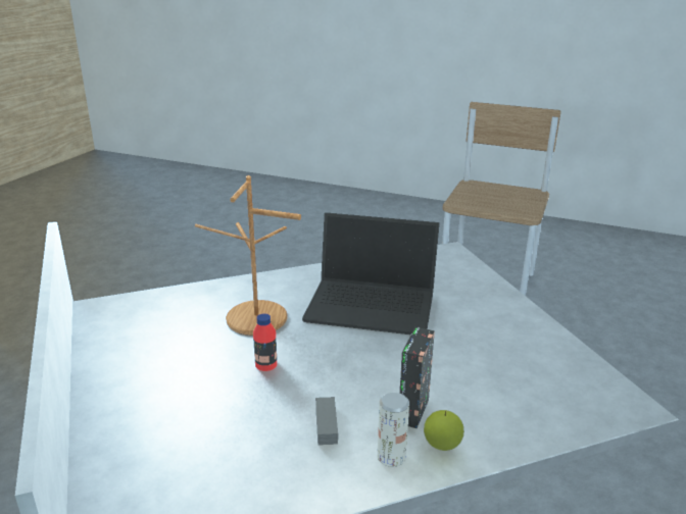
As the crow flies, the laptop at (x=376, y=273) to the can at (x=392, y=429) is 0.67 m.
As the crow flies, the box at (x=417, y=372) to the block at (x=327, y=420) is 0.20 m.
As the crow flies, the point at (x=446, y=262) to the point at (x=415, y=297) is 0.26 m.
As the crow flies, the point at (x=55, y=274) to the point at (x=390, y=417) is 0.81 m.
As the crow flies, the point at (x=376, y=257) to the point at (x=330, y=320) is 0.25 m.
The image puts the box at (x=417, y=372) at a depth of 1.20 m.
